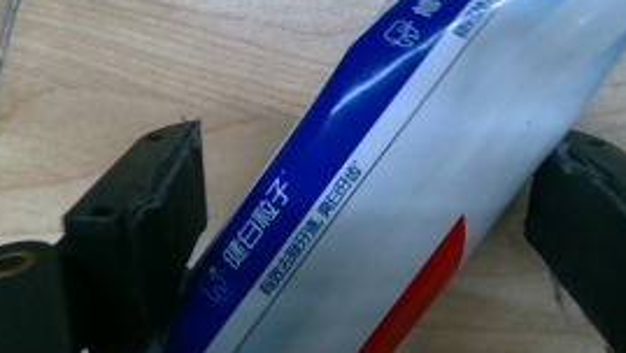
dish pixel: dish not visible
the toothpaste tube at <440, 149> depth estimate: 8.0 cm
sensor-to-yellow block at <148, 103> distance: not in the image
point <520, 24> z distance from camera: 7.7 cm
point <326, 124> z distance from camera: 6.9 cm
